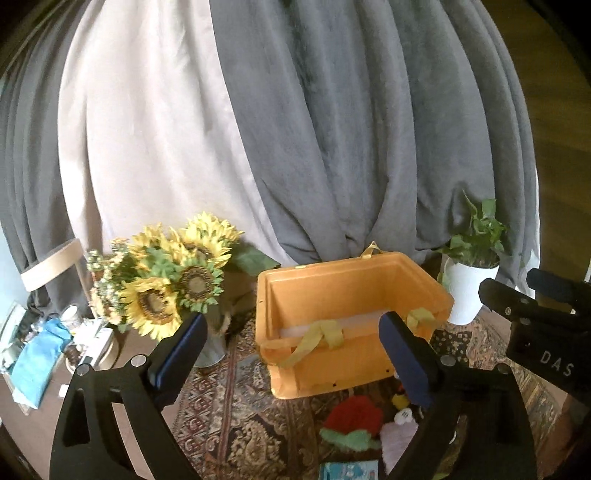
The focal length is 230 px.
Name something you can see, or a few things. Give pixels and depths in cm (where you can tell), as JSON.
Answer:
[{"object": "orange fabric storage box", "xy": [355, 295], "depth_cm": 45.0}, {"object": "small printed box", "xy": [349, 471]}, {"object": "white potted plant", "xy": [471, 273], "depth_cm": 32.9}]

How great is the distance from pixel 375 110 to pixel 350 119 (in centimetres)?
6.2

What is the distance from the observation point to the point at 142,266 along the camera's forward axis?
0.794ft

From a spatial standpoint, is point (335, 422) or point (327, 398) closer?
point (335, 422)

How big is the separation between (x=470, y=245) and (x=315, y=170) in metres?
0.32

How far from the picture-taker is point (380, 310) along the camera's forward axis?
0.47 meters

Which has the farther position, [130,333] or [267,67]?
[130,333]

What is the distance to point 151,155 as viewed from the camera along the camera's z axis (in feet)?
1.17

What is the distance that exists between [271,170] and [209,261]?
0.744 feet

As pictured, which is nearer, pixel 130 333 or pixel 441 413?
pixel 441 413

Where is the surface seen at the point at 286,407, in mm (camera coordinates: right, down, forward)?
(-11, 247, 296)

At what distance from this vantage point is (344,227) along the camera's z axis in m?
0.47

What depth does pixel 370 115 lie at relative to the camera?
380 mm

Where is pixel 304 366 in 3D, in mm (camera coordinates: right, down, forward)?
(16, 162, 289)

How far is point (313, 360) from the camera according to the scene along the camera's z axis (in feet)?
0.93

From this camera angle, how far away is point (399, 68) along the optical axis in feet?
0.90

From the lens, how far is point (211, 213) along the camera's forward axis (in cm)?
41.9

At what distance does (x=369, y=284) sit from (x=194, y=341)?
1.332 ft
